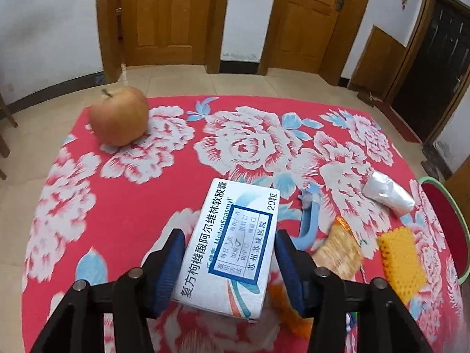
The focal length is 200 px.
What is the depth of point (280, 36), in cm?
155.1
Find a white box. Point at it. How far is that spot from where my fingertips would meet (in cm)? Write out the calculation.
Where the fingertips would meet: at (231, 234), depth ≈ 13.1 cm
White box: at (224, 273), depth ≈ 10.0 cm
Forward = object depth − fingertip depth = 10.0 − 13.1 = -3.1 cm
Right of the fingertips ≈ -0.4 cm
Down from the fingertips ≈ 1.4 cm
Straight-line distance = √(forward² + right² + down²) = √((-3.1)² + (-0.4)² + 1.4²) = 3.4 cm
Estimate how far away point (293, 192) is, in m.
0.20
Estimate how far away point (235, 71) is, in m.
1.60
